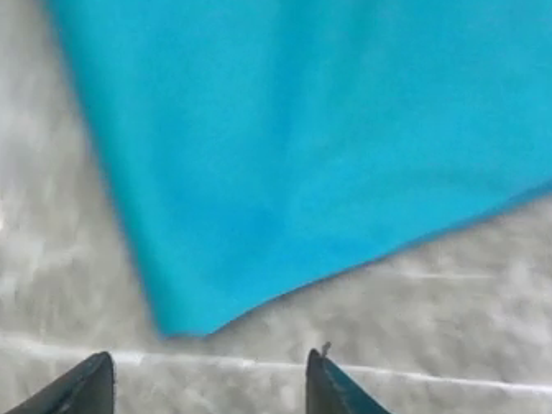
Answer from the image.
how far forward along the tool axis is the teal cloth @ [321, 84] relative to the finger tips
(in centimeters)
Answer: 13.3 cm
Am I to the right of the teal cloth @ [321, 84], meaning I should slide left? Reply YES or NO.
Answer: NO
